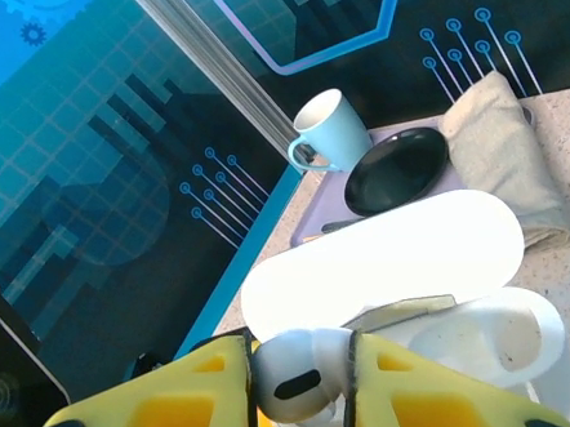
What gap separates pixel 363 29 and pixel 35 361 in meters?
0.61

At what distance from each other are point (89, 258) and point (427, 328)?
66.0 centimetres

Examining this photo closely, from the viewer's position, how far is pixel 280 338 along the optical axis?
0.09m

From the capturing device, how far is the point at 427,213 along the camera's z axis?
0.10 metres

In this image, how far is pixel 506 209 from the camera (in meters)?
0.10

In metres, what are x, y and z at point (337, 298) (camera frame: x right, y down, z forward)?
(0.011, 0.018, 0.109)

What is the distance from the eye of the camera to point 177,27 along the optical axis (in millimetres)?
767

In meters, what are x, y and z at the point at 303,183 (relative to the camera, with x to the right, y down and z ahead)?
(0.030, -0.049, 0.817)

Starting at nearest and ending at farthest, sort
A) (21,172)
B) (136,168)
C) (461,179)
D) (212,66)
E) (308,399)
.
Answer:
1. (308,399)
2. (461,179)
3. (21,172)
4. (136,168)
5. (212,66)

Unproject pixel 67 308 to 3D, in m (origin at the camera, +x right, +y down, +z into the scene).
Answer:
(-0.284, 0.124, 0.673)

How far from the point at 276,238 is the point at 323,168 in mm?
126

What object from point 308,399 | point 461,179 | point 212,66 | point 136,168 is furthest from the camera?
point 212,66

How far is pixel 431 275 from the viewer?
10.2cm

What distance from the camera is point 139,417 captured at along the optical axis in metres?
0.07

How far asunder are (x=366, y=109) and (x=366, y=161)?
0.11 meters

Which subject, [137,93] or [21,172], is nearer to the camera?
[21,172]

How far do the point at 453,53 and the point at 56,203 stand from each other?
0.55 m

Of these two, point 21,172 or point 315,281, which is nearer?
point 315,281

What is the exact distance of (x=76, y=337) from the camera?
0.68 m

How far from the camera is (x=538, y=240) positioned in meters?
0.45

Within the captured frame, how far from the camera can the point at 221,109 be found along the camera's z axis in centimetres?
83.5

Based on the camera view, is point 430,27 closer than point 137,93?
Yes

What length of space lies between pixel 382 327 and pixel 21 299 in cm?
64.0
